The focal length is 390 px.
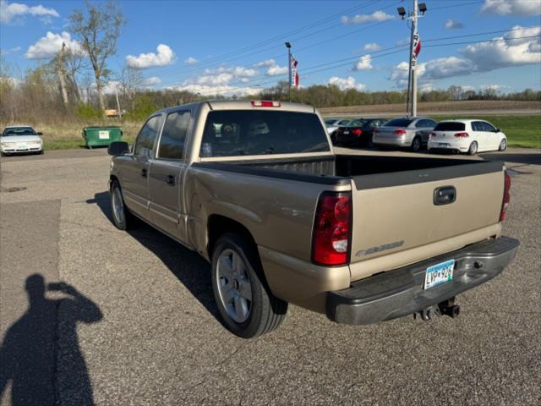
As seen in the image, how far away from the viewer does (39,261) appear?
5.03 m

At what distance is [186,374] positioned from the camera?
2748 millimetres

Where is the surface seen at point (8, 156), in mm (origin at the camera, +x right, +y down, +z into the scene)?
(-13899, -2447, 20906)

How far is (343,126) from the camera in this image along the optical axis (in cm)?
2316

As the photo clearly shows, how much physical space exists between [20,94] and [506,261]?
1841 inches

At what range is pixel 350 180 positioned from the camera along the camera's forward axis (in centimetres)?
224

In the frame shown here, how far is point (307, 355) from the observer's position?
2.95 m

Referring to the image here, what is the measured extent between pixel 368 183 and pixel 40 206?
8307 mm

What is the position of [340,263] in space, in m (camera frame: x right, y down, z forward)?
(0.41, 0.36, 2.33)

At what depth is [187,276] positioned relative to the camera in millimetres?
4469

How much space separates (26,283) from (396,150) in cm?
1921

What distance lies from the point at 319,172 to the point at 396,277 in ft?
6.88

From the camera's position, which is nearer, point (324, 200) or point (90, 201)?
point (324, 200)

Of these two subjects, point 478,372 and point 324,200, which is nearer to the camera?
point 324,200

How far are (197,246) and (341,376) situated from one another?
173cm

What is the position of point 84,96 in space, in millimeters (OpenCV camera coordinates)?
(-23604, -13496, 50062)

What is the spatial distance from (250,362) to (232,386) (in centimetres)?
29

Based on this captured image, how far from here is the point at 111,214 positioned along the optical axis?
25.1 ft

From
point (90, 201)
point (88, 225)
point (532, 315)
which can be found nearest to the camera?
point (532, 315)

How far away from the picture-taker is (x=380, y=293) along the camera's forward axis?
2.35 metres

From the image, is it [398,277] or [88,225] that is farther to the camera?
[88,225]

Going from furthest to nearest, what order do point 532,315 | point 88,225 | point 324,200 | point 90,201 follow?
point 90,201 → point 88,225 → point 532,315 → point 324,200

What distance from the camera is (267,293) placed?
2.87 m
